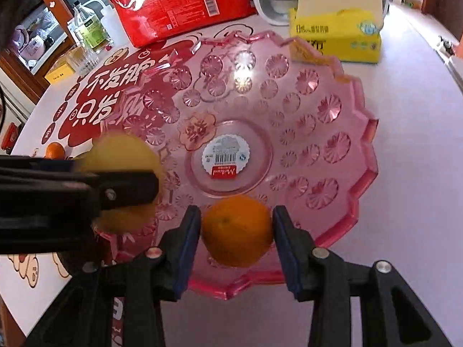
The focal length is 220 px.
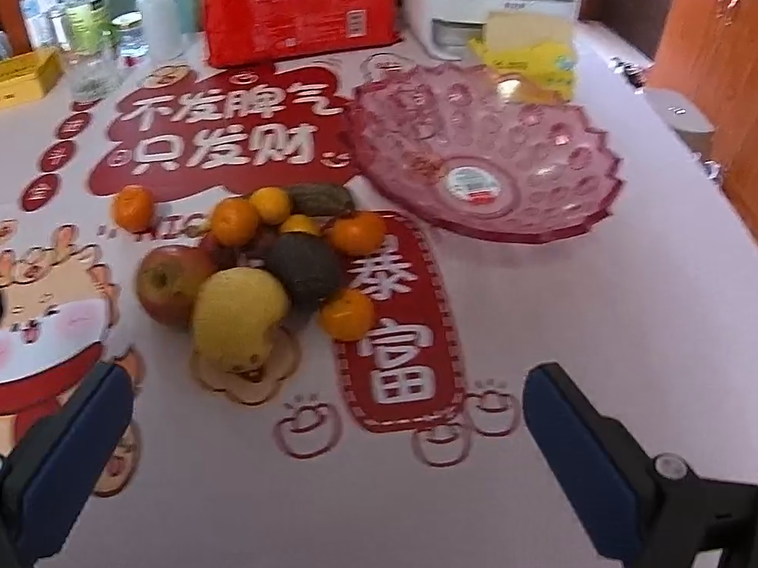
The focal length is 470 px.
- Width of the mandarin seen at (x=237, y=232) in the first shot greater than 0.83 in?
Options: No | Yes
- Yes
